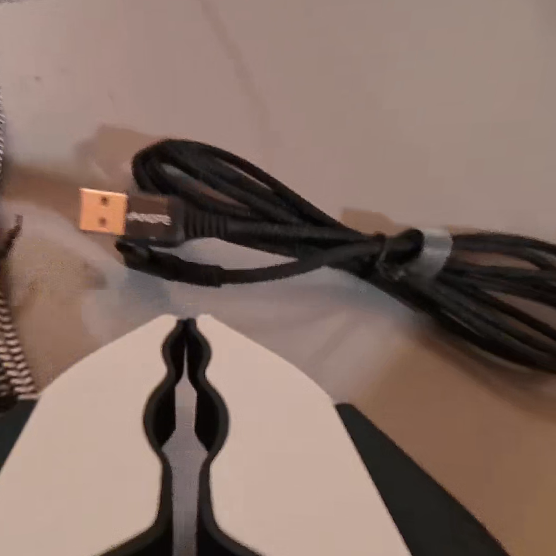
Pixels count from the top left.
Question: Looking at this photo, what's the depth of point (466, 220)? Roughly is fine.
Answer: Around 23 cm.

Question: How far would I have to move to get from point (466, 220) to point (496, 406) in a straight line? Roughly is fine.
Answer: Around 7 cm.

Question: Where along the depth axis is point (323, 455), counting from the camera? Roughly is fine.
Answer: Around 8 cm.

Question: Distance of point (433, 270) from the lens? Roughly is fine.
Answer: Around 19 cm.

